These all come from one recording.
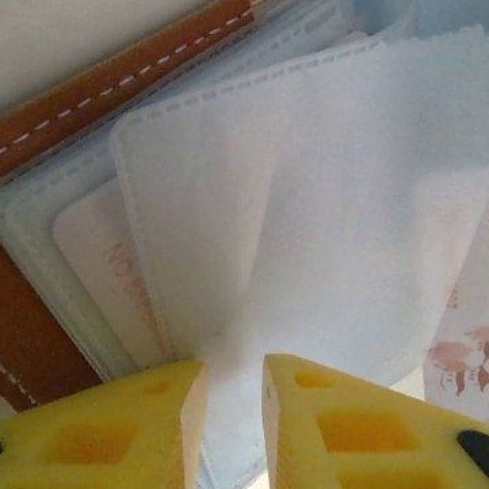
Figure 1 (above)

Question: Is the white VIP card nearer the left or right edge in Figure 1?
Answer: left

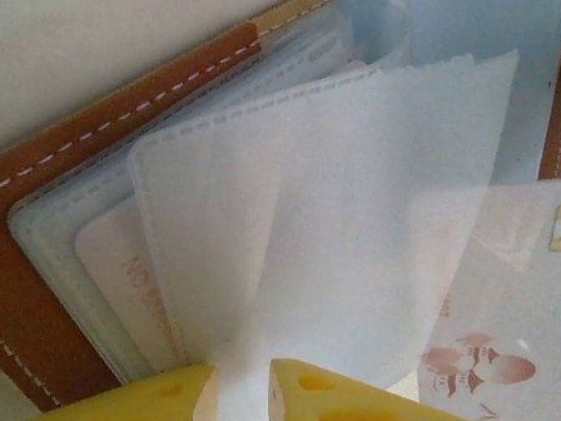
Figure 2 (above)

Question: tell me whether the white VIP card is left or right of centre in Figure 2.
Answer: left

